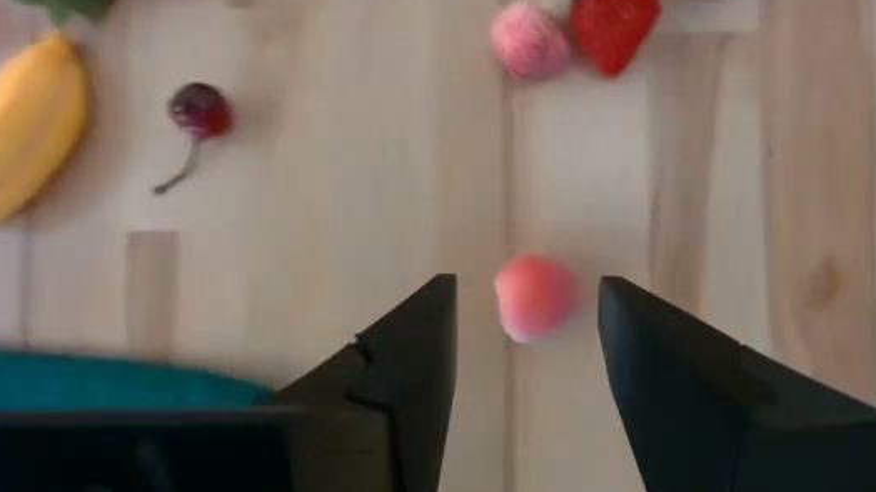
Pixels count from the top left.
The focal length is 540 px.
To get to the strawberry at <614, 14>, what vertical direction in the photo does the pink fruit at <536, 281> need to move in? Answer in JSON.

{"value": "up"}

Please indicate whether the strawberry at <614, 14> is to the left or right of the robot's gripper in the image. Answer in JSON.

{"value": "right"}

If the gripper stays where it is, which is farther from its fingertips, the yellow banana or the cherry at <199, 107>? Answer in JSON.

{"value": "yellow banana"}

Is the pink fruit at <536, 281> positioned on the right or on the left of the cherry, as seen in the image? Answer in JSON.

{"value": "right"}

